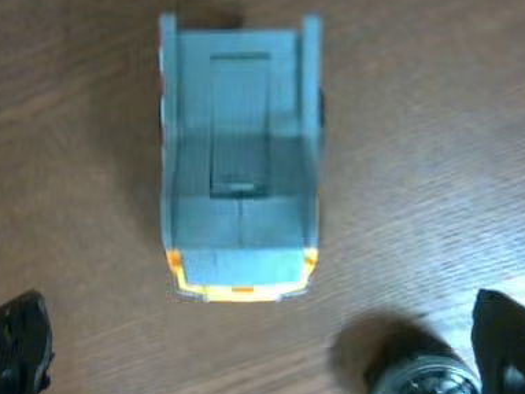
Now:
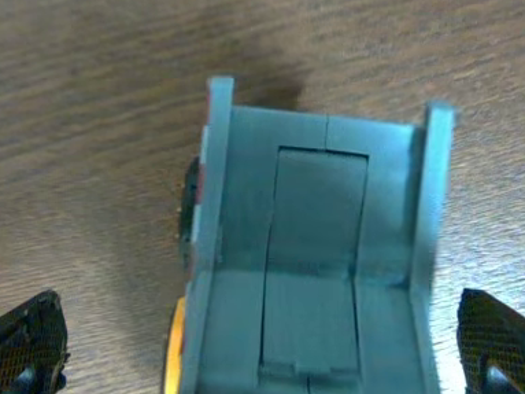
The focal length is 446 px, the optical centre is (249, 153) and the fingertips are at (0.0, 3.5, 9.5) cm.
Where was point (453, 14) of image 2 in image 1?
out of view
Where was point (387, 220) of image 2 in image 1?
[284, 96]
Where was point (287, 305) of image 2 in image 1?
[226, 154]
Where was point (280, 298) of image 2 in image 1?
[221, 151]
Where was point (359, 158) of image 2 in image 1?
[263, 59]
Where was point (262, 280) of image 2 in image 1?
[210, 142]
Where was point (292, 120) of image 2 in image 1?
[216, 37]
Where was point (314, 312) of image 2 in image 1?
[242, 157]
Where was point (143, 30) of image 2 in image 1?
out of view
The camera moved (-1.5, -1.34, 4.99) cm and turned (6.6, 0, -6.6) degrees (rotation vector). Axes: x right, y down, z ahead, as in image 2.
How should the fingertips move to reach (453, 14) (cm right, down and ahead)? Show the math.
In image 1: out of view, so can't triangulate
Depth by eye ~ 15.0 cm
Right of the camera = (x - centre x) * depth / focal length = (453 - 249) * 15.0 / 446 = 6.9 cm
Down from the camera = (y - centre y) * depth / focal length = (14 - 153) * 15.0 / 446 = -4.7 cm
From the fingertips = (right, down, depth) - fingertips = (6.9, -4.7, 15.0) - (0.0, 3.5, 9.5) = (6.9, -8.2, 5.5) cm
Would closing now pinch that exact spot? no
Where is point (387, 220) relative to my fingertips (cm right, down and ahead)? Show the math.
In image 1: (284, 96)
Lens distortion: small
With the camera's turn undone = (284, 96) rotated by (-6.6, 0, 6.6) degrees = (287, 152)
Parallax in x = 287 - 387 = -100 px
Pixels from centre = 287 - 249 = 38 px
Depth = (focal length * move right - pixels from centre * move ahead) / parallax = (446 * (-1.5) - 38 * 4.99) / (-100) = (-669 - 189.62) / (-100) = -858.62 / (-100) = 8.6 cm
Right of the camera = (x - centre x) * depth / focal length = (387 - 249) * 8.6 / 446 = 2.7 cm
Down from the camera = (y - centre y) * depth / focal length = (220 - 153) * 8.6 / 446 = 1.3 cm
From the fingertips = (right, down, depth) - fingertips = (2.7, 1.3, 8.6) - (0.0, 3.5, 9.5) = (2.7, -2.2, -0.9) cm
Would closing now pinch that exact spot? no
